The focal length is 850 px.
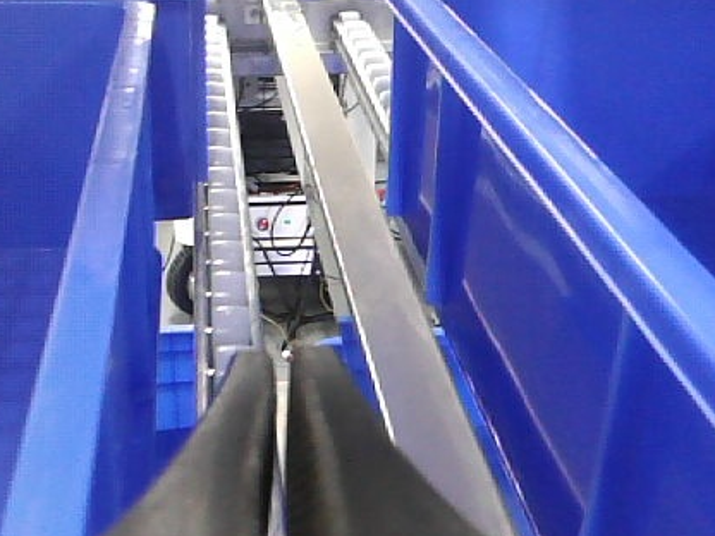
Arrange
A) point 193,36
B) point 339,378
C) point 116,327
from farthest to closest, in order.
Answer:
point 193,36 > point 116,327 > point 339,378

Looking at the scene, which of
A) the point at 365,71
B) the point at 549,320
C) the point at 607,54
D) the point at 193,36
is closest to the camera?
the point at 549,320

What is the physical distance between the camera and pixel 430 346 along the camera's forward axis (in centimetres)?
44.3

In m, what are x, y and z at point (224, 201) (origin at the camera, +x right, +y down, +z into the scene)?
(-0.098, -0.048, 0.616)

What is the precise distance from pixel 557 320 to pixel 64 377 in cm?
20.4

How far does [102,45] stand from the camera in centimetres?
46.2

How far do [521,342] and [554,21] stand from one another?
25.1cm

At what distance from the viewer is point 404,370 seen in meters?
0.428

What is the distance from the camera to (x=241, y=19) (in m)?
1.016

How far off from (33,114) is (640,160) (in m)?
0.405

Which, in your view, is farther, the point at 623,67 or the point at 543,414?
the point at 623,67

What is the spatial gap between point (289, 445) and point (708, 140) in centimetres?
56.7

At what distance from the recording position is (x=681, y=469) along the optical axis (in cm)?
24.6

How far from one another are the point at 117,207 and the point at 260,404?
7.58 inches

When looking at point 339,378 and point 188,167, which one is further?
point 188,167

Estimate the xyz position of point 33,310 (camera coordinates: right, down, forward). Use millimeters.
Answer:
(-182, 24, 468)

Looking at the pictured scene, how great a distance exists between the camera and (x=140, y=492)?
30.5 cm

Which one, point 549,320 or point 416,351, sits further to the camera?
point 416,351

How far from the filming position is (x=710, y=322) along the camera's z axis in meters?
0.212

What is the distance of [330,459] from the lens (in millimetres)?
88

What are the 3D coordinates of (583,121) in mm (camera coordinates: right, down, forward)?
(152, -100, 581)

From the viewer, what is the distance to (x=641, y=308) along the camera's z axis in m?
0.227

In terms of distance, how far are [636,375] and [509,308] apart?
143 mm
